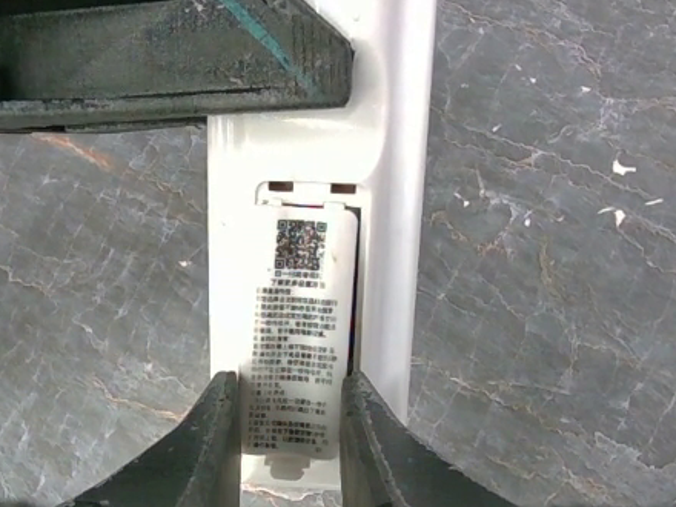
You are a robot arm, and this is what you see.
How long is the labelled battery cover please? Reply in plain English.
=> Estimated 5.9 cm.
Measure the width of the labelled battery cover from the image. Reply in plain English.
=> Somewhere near 2.1 cm.
